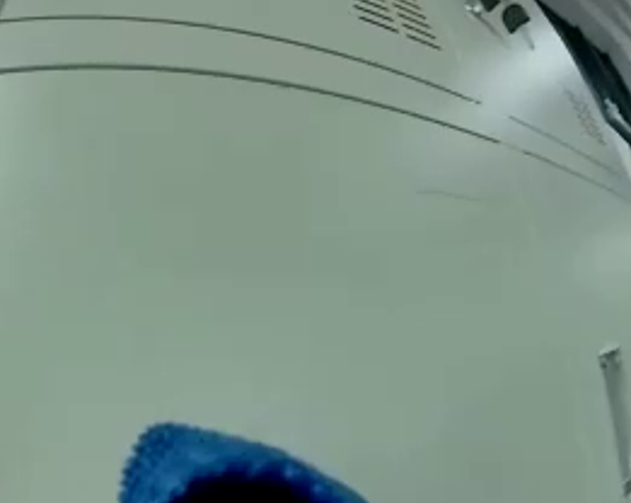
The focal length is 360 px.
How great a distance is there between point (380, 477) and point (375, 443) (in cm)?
1.2

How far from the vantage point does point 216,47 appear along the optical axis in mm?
150

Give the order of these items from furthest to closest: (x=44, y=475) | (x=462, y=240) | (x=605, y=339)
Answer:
(x=605, y=339)
(x=462, y=240)
(x=44, y=475)

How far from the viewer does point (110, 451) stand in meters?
0.078

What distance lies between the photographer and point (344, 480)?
0.322 feet

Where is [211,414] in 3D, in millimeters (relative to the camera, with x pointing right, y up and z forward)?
(-30, -43, 92)

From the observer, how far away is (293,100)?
15.5 cm

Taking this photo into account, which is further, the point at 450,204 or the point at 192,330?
the point at 450,204

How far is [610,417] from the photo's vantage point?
179mm

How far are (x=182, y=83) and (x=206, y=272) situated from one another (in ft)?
0.247

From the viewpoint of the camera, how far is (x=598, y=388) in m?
0.182

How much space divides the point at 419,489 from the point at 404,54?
23.0 centimetres

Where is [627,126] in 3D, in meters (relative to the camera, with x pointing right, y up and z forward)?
(3.176, 1.535, 3.177)

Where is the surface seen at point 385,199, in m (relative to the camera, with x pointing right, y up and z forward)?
(0.029, 0.022, 0.155)

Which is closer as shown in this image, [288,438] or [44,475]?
[44,475]

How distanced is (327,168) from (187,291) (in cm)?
7.4

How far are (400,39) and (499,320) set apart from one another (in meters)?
0.177

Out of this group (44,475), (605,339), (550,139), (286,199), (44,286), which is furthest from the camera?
(550,139)

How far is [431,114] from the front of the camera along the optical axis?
0.653 ft

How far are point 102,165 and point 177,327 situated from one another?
0.056 metres

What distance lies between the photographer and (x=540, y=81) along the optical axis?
32.8 centimetres

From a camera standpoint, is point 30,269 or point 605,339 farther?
point 605,339

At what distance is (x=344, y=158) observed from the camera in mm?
154
